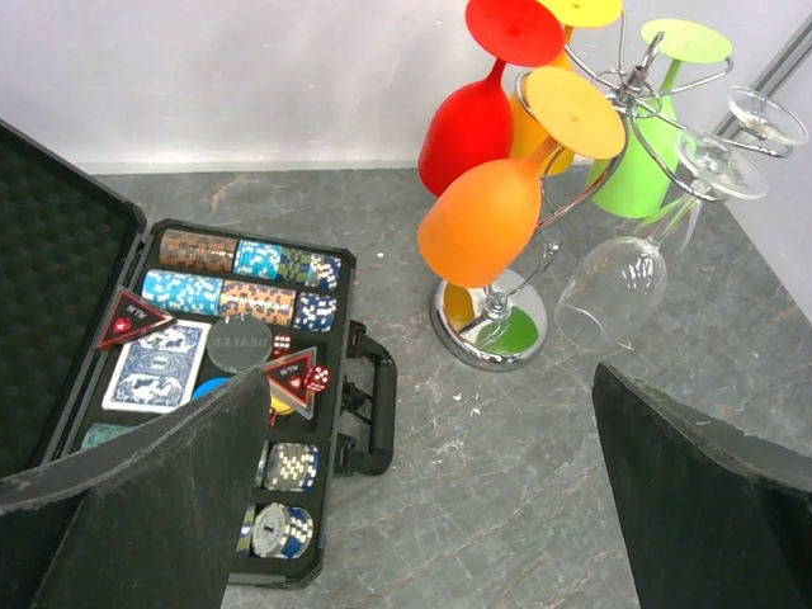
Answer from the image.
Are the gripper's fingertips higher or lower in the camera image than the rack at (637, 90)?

Lower

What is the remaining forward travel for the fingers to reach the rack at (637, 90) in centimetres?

About 30.0 centimeters

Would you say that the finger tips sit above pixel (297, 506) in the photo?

Yes

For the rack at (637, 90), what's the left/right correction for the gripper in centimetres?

15.0 centimeters to the right

